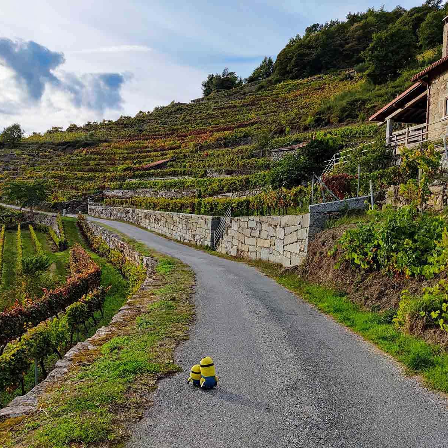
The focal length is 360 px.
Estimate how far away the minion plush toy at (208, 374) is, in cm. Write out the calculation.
Endpoints: (208, 356), (209, 389)
True span ≈ 37.4 cm
Apparent span = √((209 - 208)² + (389 - 356)²) = 33 px
Distance = focal length · true span / apparent span = 360 · 37.4 / 33 = 408.0 cm
